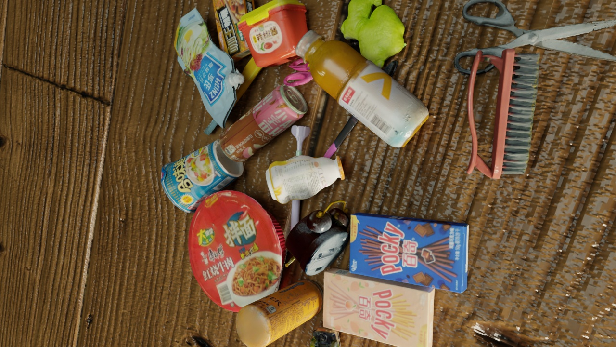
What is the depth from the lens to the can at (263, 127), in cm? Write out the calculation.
Opposite edges: (223, 152), (301, 93)
Actual size across the view ≈ 15.2 cm
Apparent size = √((301 − 223)² + (152 − 93)²) = 98 px
Focal length ≈ 440 px
Distance = focal length × actual size / apparent size = 440 × 15.2 / 98 = 68.2 cm
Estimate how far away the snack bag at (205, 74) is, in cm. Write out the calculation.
Opposite edges: (179, 21), (234, 105)
Actual size across the view ≈ 16.7 cm
Apparent size = √((234 − 179)² + (105 − 21)²) = 100 px
Distance = focal length × actual size / apparent size = 440 × 16.7 / 100 = 73.5 cm
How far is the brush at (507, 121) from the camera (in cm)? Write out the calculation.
Opposite edges: (506, 48), (495, 178)
Actual size across the view ≈ 14.8 cm
Apparent size = √((506 − 495)² + (178 − 48)²) = 130 px
Distance = focal length × actual size / apparent size = 440 × 14.8 / 130 = 50.1 cm
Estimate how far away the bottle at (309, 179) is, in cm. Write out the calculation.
Opposite edges: (267, 185), (342, 167)
Actual size across the view ≈ 11.2 cm
Apparent size = √((342 − 267)² + (185 − 167)²) = 77 px
Distance = focal length × actual size / apparent size = 440 × 11.2 / 77 = 64.0 cm
